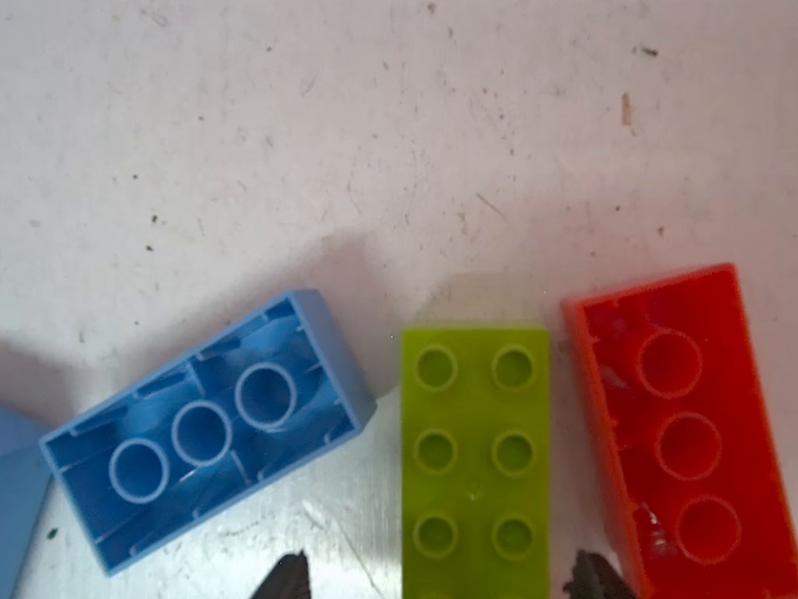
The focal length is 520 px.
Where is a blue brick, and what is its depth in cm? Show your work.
Pixel: (261, 400)
Edges: (172, 362), (248, 494)
Size in the image = √((248 − 172)² + (494 − 362)²) = 152 px
Real size ≈ 3.1 cm
Distance from the camera = focal length × real size / size in the image = 520 × 3.1 / 152 = 10.6 cm
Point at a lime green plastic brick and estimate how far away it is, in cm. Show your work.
Pixel: (476, 372)
Edges: (403, 486), (548, 485)
Size in the image = √((548 − 403)² + (486 − 485)²) = 145 px
Real size ≈ 3.1 cm
Distance from the camera = focal length × real size / size in the image = 520 × 3.1 / 145 = 11.1 cm
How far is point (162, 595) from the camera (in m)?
0.13
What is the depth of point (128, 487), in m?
0.11
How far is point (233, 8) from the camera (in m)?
0.13
